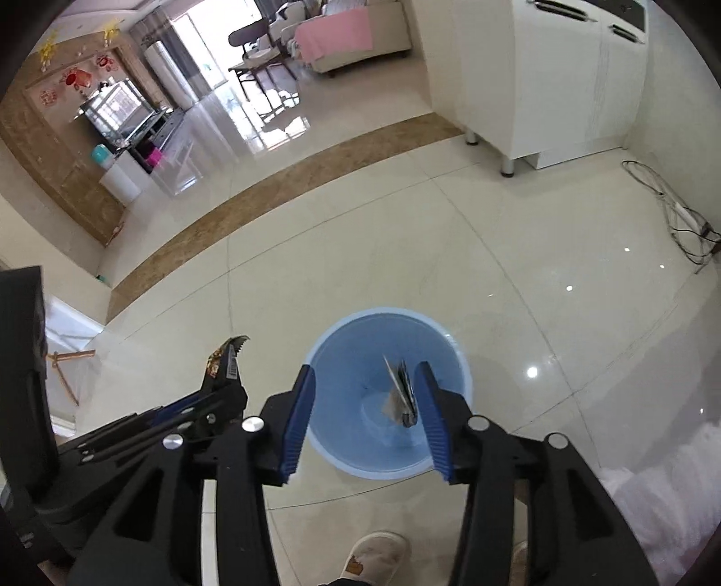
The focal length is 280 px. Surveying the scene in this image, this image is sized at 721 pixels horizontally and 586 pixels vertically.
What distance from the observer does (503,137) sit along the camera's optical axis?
67.9cm

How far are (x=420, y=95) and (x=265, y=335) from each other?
1.464 metres

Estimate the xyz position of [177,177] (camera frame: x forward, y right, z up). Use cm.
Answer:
(158.0, -138.1, 92.8)

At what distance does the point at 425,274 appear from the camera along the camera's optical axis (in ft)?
2.307

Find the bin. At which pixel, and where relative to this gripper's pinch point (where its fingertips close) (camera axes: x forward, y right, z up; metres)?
[342, 359], offset (0.335, -0.035, -0.062)

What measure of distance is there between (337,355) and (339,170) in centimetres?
81.7

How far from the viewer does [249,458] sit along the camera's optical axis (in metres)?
0.064

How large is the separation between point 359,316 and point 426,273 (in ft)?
1.148

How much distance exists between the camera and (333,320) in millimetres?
707

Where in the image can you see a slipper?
[376,556]

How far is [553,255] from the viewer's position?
630 millimetres

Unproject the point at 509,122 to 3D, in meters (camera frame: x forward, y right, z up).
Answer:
(0.607, 0.431, 0.526)

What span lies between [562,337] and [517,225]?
0.349 metres

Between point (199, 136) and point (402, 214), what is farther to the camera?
point (199, 136)

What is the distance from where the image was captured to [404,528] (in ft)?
1.462

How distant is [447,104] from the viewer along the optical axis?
35.99 inches

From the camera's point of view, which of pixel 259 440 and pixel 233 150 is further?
pixel 233 150

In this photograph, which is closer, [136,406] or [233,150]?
[136,406]

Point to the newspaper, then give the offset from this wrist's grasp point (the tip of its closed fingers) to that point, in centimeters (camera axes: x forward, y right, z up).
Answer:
[399, 393], offset (40.3, 7.3, -14.7)

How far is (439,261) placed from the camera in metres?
0.708
